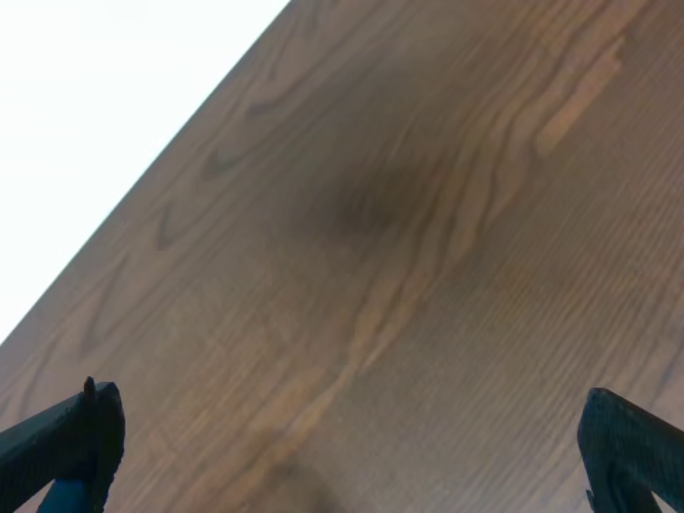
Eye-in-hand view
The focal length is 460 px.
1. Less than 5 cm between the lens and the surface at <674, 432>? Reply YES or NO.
NO.
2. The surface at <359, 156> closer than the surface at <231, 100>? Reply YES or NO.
YES.
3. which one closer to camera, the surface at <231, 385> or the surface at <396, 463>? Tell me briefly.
The nearer one is the surface at <396, 463>.
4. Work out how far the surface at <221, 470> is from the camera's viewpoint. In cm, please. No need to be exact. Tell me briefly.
It's 39 cm away.
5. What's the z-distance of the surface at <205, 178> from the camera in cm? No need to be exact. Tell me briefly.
50 cm or so.
